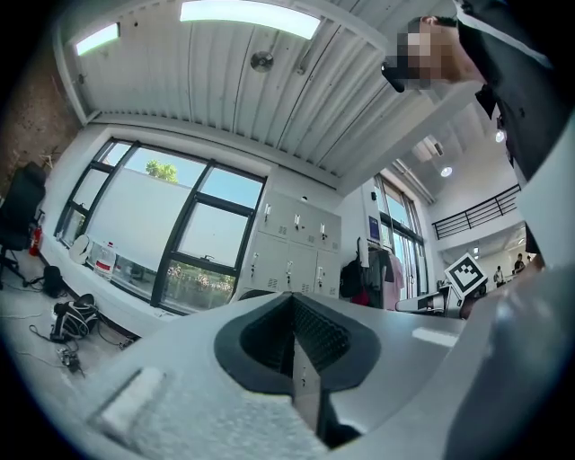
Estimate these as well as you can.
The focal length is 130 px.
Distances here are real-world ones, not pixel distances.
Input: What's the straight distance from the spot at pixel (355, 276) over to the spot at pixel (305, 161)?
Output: About 1.868m apart.
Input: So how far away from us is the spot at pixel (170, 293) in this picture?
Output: Depth: 1.179m.
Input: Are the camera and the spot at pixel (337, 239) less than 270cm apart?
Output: Yes.
